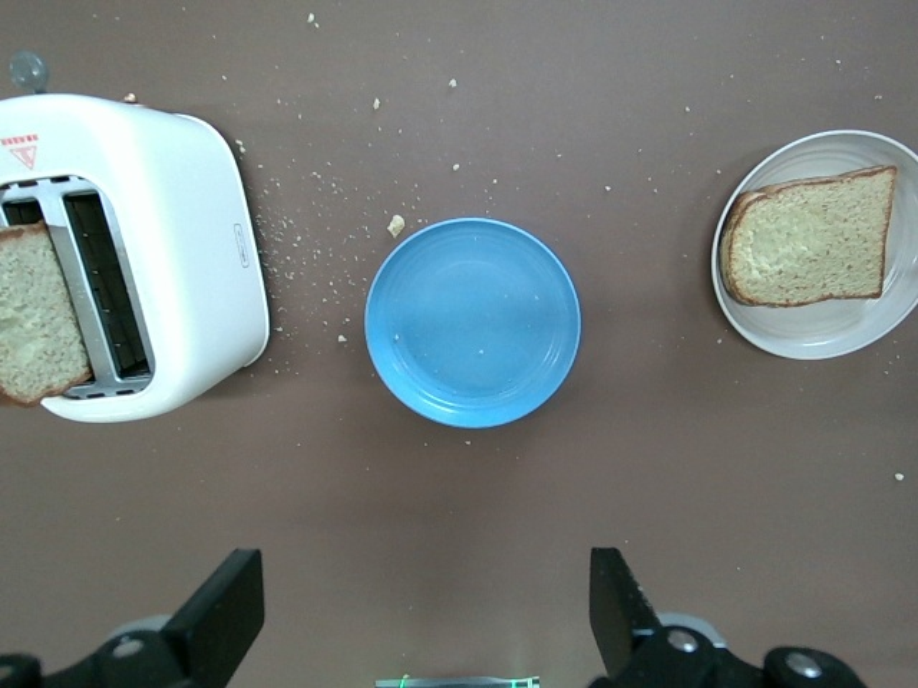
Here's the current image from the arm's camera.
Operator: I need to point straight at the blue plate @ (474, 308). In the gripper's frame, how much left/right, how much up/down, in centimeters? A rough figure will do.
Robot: right by 2 cm; up by 7 cm
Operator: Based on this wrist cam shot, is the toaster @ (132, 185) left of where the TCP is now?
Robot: yes
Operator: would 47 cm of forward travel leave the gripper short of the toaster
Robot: no
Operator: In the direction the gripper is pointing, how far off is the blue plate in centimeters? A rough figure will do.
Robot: around 37 cm
